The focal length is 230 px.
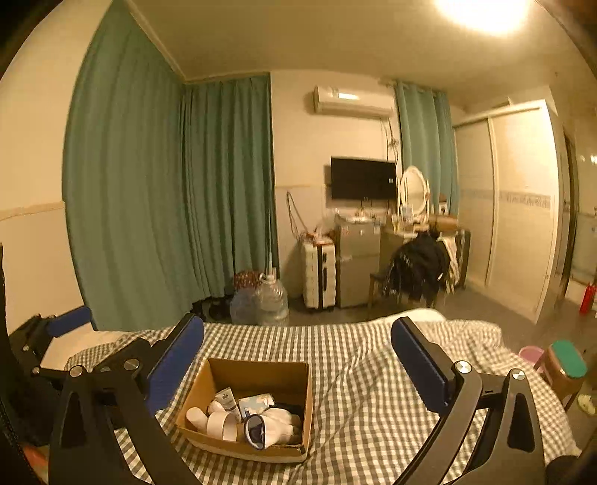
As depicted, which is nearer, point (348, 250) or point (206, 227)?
point (348, 250)

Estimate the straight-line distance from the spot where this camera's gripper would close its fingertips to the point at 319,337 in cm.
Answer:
51.3

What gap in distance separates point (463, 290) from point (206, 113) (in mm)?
3402

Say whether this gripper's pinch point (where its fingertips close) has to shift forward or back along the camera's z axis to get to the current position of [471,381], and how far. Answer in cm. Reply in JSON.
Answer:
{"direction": "back", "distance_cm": 7.6}

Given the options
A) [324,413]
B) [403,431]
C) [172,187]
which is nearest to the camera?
[403,431]

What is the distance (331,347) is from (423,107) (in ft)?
9.40

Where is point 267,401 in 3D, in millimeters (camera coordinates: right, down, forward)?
(-62, 314, 398)

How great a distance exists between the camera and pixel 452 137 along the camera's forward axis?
215.5 cm

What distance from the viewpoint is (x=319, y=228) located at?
7.360ft

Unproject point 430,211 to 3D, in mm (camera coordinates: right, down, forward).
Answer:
(1528, -443, 2307)

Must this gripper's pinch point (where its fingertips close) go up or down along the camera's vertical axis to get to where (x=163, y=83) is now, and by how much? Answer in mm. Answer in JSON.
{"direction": "up", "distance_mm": 1450}

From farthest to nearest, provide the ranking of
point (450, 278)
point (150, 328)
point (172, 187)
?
point (172, 187) > point (450, 278) > point (150, 328)

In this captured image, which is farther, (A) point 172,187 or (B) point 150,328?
(A) point 172,187

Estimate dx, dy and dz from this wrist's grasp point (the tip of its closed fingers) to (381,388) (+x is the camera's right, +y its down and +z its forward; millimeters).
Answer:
(167, 241, 250)

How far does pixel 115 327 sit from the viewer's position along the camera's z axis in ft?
2.87

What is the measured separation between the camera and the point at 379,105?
6.412 ft

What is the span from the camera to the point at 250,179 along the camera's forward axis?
7.202 feet

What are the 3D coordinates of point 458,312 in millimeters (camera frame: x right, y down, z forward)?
(1499, 586, 1704)

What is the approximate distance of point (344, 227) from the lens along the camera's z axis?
6.380 ft

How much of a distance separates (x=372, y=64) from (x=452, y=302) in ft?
8.46

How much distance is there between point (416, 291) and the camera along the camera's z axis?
1.30 meters

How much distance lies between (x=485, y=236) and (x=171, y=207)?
3204 millimetres

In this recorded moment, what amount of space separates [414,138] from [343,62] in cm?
116.6

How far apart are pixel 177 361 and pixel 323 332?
1.922 feet

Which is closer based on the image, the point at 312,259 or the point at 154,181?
the point at 154,181

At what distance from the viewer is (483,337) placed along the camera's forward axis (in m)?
0.48

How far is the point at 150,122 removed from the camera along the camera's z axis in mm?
1243
